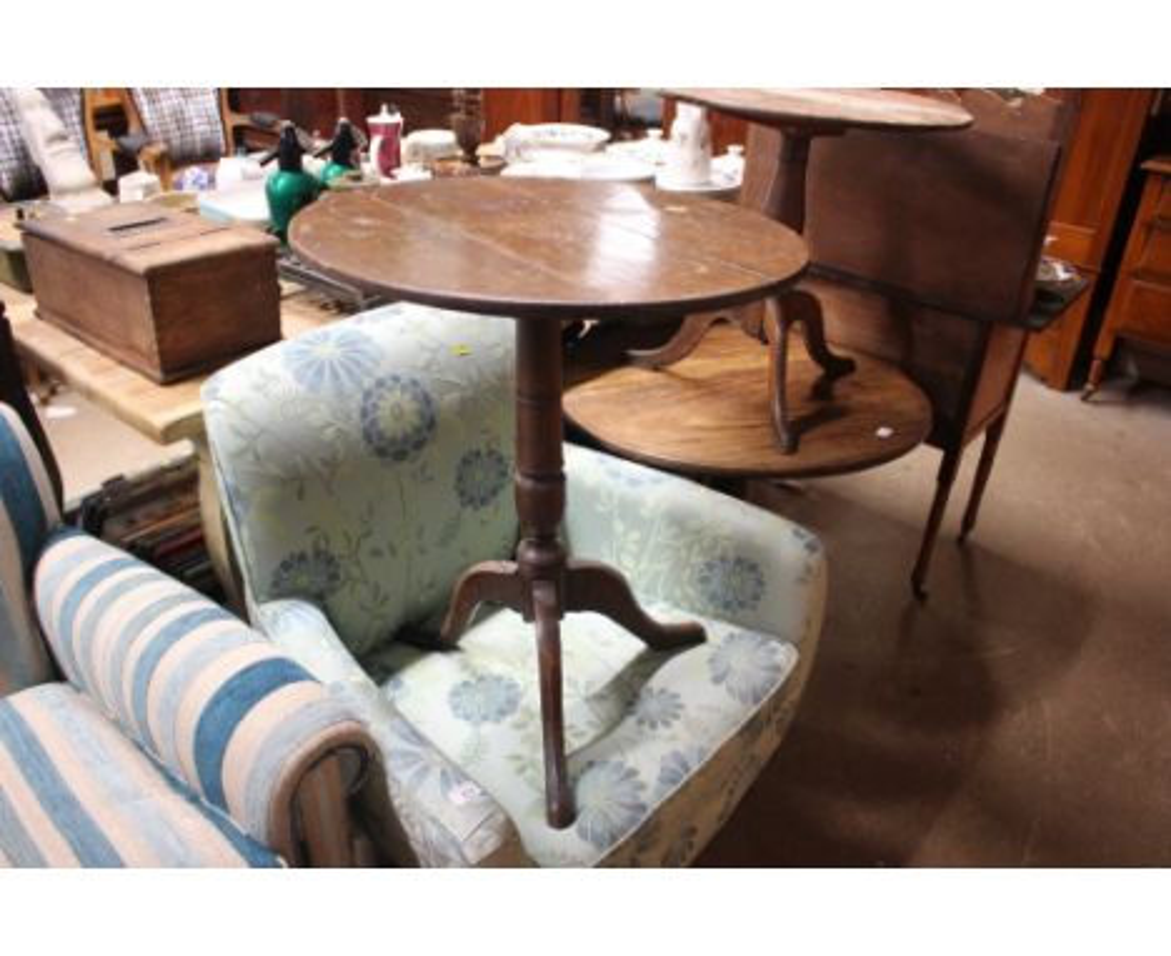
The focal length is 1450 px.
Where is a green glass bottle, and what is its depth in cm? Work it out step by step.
Location: (288, 183)
Endpoints: (283, 241), (291, 123)
Size in the image = sqrt((291 - 283)^2 + (241 - 123)^2) = 118 px
Actual size: about 19.7 cm
Depth = focal length * actual size / size in the image = 1450 * 19.7 / 118 = 242.1 cm
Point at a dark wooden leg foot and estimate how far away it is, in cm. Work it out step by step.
Location: (551, 704)
Endpoints: (544, 581), (559, 829)
Size in the image = sqrt((559 - 544)^2 + (829 - 581)^2) = 248 px
Actual size: about 34.0 cm
Depth = focal length * actual size / size in the image = 1450 * 34.0 / 248 = 198.8 cm
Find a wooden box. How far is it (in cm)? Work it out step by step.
Location: (156, 286)
Endpoints: (28, 261), (278, 311)
Size in the image = sqrt((278 - 28)^2 + (311 - 261)^2) = 255 px
Actual size: about 38.3 cm
Depth = focal length * actual size / size in the image = 1450 * 38.3 / 255 = 217.8 cm
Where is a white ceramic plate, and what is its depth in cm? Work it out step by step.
Location: (584, 168)
Endpoints: (506, 166), (654, 168)
Size in the image = sqrt((654 - 506)^2 + (168 - 166)^2) = 148 px
Actual size: about 28.1 cm
Depth = focal length * actual size / size in the image = 1450 * 28.1 / 148 = 275.3 cm
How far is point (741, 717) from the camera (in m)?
2.106
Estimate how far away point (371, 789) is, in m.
1.809
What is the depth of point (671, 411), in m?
2.519
